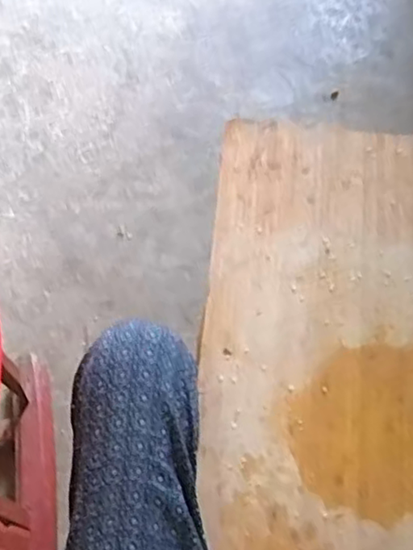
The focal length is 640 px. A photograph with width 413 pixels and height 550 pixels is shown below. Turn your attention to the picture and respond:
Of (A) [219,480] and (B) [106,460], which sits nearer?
(B) [106,460]

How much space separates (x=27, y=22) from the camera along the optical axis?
1222 mm

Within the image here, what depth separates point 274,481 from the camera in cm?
50.1

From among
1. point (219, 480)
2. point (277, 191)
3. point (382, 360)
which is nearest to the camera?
point (219, 480)

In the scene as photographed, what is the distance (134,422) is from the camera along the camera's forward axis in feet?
1.484

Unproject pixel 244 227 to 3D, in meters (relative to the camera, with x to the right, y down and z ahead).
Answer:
(0.035, -0.043, 0.621)

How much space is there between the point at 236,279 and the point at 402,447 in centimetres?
20.8

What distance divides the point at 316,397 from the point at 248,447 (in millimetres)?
74

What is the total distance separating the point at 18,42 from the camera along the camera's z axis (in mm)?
1199

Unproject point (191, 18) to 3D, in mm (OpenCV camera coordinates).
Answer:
(-29, -455, 1229)

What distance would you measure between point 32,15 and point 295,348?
37.22 inches

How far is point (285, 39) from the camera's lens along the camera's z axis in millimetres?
1196

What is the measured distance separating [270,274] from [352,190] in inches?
4.94

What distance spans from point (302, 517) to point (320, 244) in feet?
0.835

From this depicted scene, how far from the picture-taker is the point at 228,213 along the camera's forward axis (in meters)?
0.629

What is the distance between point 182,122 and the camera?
1.109 meters

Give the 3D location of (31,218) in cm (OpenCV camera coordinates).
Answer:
(-27.9, -8.7, 102.2)

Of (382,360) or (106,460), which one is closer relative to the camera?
(106,460)

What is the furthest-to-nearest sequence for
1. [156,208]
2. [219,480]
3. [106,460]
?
[156,208], [219,480], [106,460]

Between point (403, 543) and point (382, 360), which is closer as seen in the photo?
point (403, 543)

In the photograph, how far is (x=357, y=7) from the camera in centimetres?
123.4

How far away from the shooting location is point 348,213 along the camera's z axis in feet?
2.068
